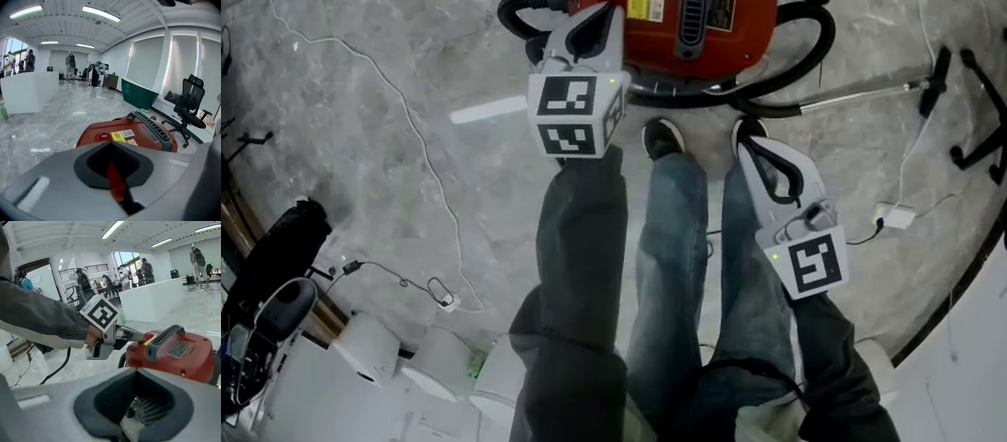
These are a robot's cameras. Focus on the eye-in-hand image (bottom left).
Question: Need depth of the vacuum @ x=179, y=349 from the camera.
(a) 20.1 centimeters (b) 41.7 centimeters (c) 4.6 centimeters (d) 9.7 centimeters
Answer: a

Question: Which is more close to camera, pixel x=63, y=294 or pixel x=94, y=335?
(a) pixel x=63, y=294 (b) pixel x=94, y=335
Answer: b

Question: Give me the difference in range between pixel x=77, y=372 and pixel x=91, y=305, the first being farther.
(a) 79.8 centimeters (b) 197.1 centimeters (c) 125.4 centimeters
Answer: a

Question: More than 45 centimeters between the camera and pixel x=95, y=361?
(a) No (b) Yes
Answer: b

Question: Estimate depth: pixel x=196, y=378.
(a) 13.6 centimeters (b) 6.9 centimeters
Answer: a

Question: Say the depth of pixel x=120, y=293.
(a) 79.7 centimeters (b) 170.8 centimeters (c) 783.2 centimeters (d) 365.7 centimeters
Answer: b

